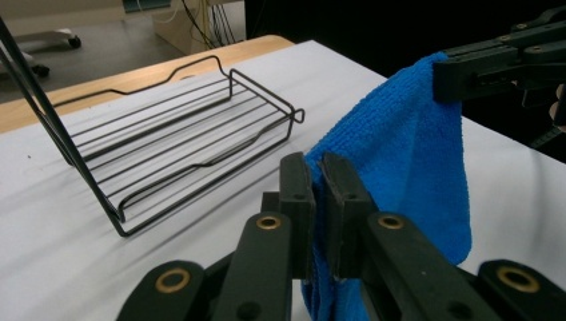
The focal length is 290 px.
The spot at pixel (42, 58) is at a depth of 155.0 centimeters.
The spot at pixel (190, 254) is at a depth of 22.9 centimeters.
The spot at pixel (192, 23) is at a depth of 150.8 centimeters.
The spot at pixel (406, 74) is at a depth of 15.6 centimeters.
The spot at pixel (482, 147) is at a depth of 37.0 centimeters.
The spot at pixel (462, 202) is at a depth of 17.9 centimeters.
Looking through the camera, the spot at pixel (90, 19) is about 117.5 centimeters away.
The spot at pixel (190, 254) lies at a distance from the spot at pixel (482, 147) of about 37.1 centimeters.
